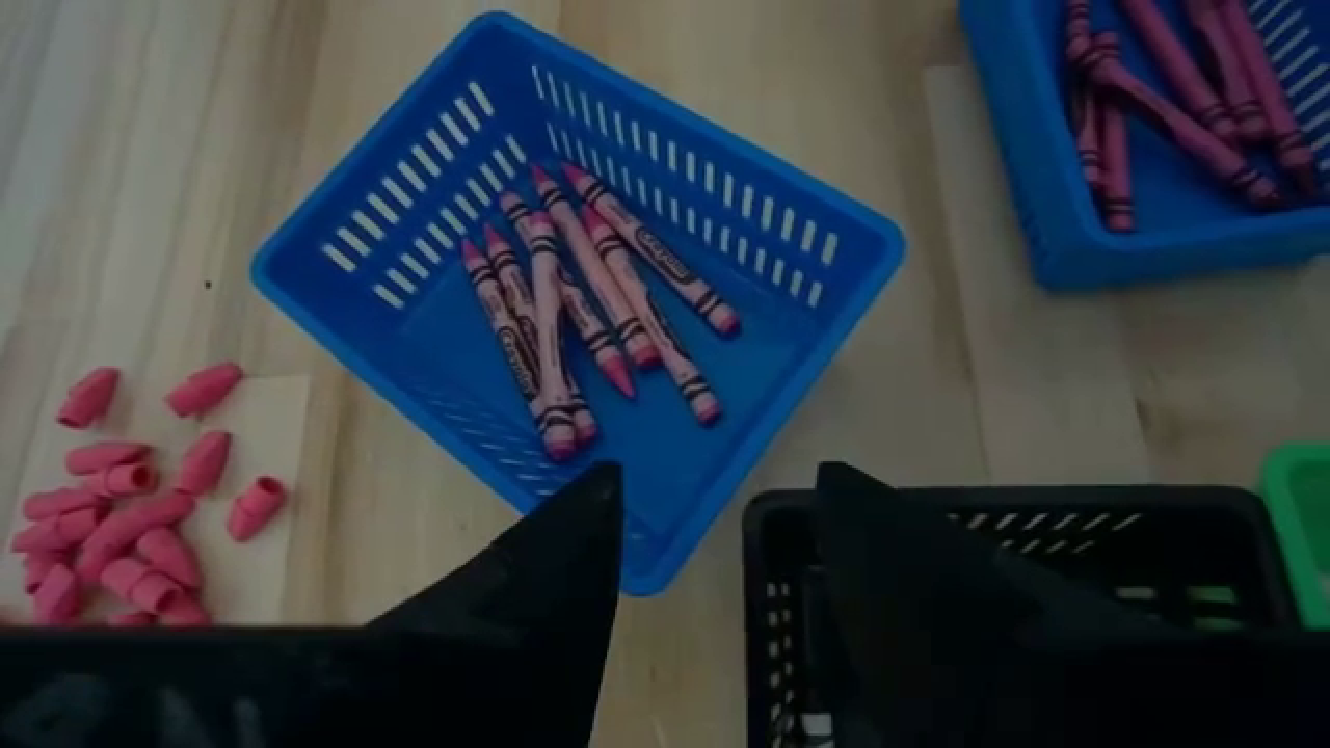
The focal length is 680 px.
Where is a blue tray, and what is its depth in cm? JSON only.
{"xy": [514, 104], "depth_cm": 23.0}
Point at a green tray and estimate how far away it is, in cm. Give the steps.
Location: (1295, 476)
Edge pixels: (1295, 445), (1295, 597)
Size in pixels = 597 - 445 = 152 px
Physical size ≈ 3.2 cm
Depth = focal length × physical size / size in pixels = 680 × 3.2 / 152 = 14.3 cm
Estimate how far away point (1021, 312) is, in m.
0.218
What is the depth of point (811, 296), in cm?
21.5
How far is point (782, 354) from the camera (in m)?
0.220
